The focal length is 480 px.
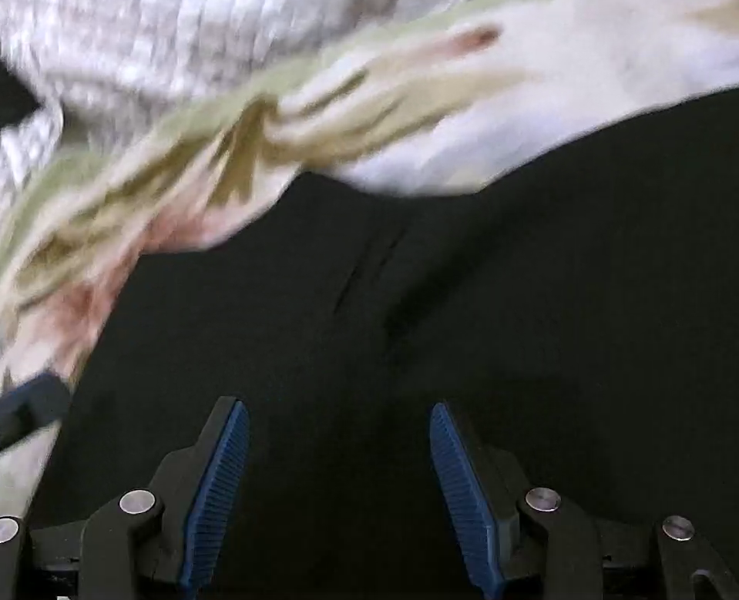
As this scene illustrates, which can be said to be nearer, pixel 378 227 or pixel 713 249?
pixel 713 249

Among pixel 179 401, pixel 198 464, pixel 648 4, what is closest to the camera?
pixel 198 464

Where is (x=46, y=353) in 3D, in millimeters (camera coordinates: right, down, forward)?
(-274, 47, 336)

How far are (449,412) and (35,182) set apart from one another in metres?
0.622

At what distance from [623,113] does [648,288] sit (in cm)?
11.5

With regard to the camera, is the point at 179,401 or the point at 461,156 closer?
the point at 179,401

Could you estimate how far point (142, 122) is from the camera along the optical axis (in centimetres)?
54.7

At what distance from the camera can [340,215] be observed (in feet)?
0.661

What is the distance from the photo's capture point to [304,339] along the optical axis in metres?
0.166

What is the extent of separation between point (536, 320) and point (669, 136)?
0.239 ft

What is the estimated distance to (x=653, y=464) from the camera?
9.9 cm

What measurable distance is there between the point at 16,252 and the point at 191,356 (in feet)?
1.489

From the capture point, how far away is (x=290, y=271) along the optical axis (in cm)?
19.3

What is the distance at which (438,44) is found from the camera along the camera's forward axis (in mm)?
300

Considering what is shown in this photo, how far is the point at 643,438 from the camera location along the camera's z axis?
10.3cm

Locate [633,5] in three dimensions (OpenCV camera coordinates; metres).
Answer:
(0.158, -0.170, 0.206)

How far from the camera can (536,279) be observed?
0.134 m

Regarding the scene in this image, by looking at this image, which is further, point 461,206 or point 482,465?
point 461,206

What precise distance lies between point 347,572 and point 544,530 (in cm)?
6.5

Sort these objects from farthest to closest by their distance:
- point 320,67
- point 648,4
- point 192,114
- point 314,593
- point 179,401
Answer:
point 192,114
point 320,67
point 648,4
point 179,401
point 314,593

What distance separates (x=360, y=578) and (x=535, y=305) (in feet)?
0.297

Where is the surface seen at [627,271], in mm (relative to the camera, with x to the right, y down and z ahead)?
(72, -8, 118)

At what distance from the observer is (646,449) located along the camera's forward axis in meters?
0.101
